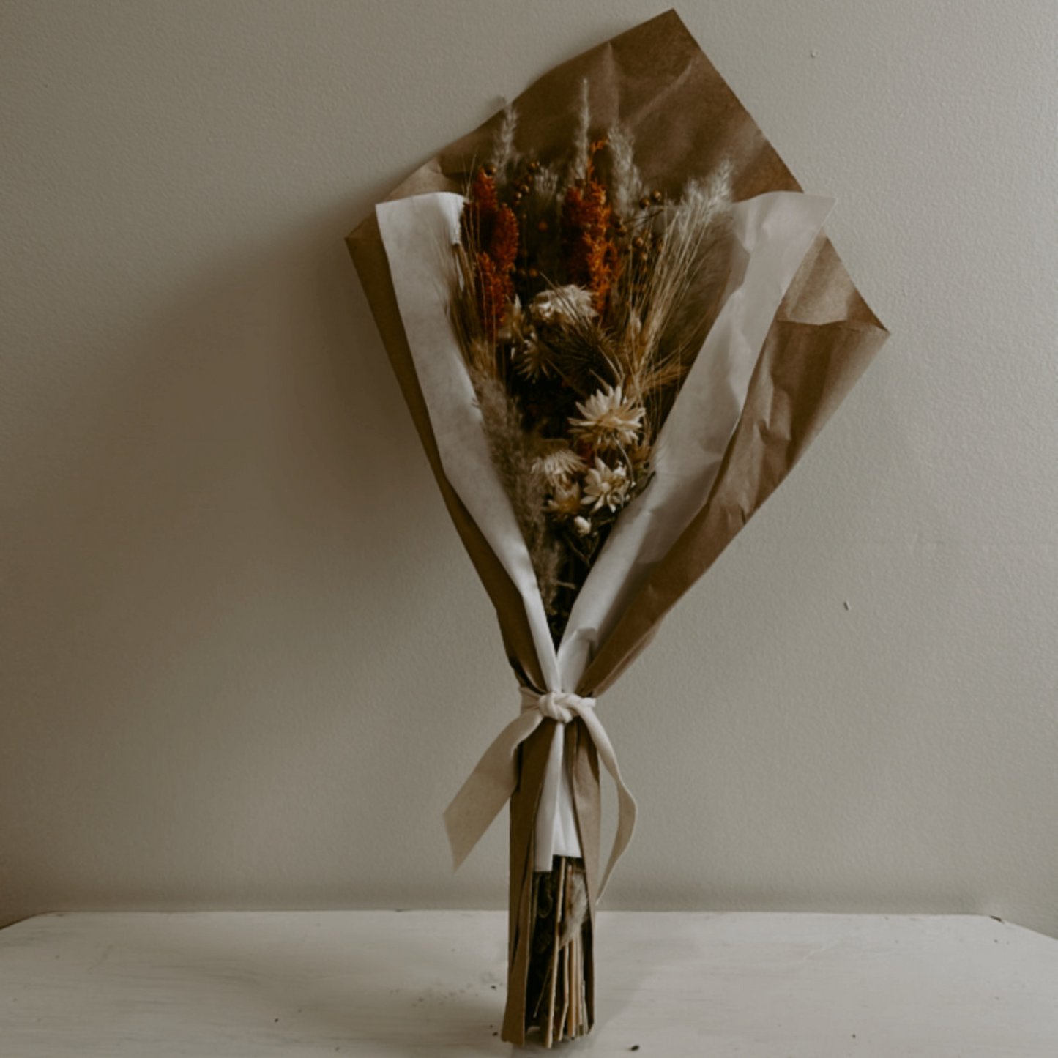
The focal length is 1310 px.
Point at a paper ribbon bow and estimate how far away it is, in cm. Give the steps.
Pixel: (506, 775)
Edge pixels: (444, 818), (608, 737)
Apparent size = sqrt((608 - 444)^2 + (818 - 737)^2) = 183 px
True size: about 8.8 cm
Depth = focal length * true size / apparent size = 1310 * 8.8 / 183 = 63.0 cm
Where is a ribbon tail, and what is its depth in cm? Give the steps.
Pixel: (622, 794)
Edge pixels: (591, 709), (601, 898)
Apparent size = sqrt((601 - 591)^2 + (898 - 709)^2) = 189 px
True size: about 9.1 cm
Depth = focal length * true size / apparent size = 1310 * 9.1 / 189 = 63.1 cm
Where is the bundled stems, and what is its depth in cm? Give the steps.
Pixel: (558, 953)
Edge pixels: (556, 1042), (562, 856)
Apparent size = sqrt((562 - 556)^2 + (1042 - 856)^2) = 186 px
True size: about 8.7 cm
Depth = focal length * true size / apparent size = 1310 * 8.7 / 186 = 61.3 cm
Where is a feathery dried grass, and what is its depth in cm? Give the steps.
Pixel: (674, 294)
Edge pixels: (651, 430), (725, 165)
Apparent size = sqrt((725 - 651)^2 + (430 - 165)^2) = 275 px
True size: about 13.6 cm
Depth = focal length * true size / apparent size = 1310 * 13.6 / 275 = 64.8 cm
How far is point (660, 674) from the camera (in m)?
0.730
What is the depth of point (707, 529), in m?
0.614
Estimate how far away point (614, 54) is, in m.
0.694
